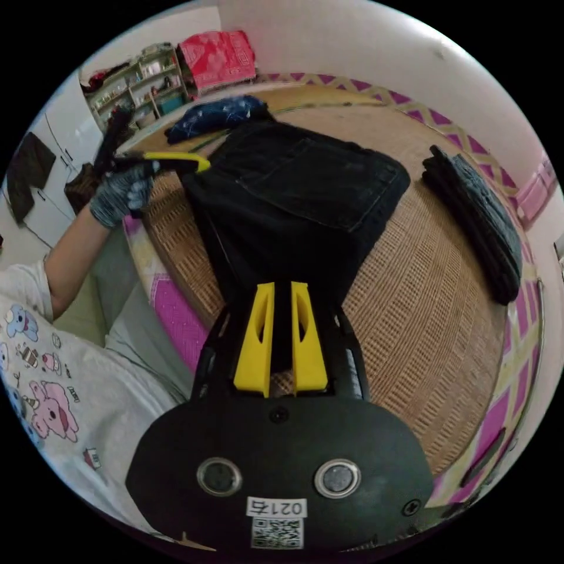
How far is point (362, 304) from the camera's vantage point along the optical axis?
0.473ft

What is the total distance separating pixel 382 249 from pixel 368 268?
0.112 feet

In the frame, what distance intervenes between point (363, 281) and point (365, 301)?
21 mm

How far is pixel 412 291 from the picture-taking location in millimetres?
143

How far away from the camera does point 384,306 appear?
140 millimetres

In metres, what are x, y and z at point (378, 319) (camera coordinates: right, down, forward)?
(0.088, 0.031, 0.137)

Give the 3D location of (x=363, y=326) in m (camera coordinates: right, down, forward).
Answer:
(0.072, 0.037, 0.136)

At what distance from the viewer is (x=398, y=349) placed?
0.124 meters

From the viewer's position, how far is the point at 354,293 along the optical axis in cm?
15.0

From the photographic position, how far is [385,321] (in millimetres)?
136

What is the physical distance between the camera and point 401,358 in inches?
4.75

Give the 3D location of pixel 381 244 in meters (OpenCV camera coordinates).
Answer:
(0.113, -0.047, 0.167)

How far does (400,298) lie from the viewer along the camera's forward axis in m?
0.141

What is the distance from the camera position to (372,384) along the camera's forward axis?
0.381 feet
